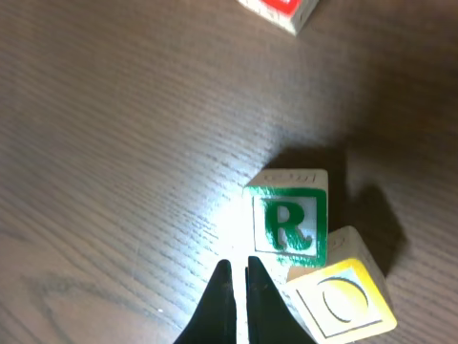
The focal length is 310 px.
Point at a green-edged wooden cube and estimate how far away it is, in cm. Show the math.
Location: (285, 192)
Endpoints: (247, 217), (326, 217)
Size in the image = 326 - 247 = 79 px
True size ~ 2.8 cm
Depth = focal length * true size / size in the image = 310 * 2.8 / 79 = 11.0 cm
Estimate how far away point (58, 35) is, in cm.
15.9
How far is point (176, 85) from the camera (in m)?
0.145
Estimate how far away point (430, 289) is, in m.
0.128
